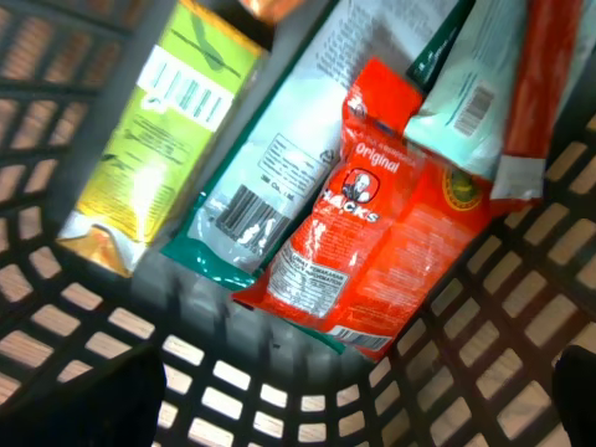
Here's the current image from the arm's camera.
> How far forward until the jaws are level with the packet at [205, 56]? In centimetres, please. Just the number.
11.3
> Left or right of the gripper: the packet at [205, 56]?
left
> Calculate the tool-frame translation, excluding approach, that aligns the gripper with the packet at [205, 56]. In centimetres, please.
6.3 to the left, 6.1 up
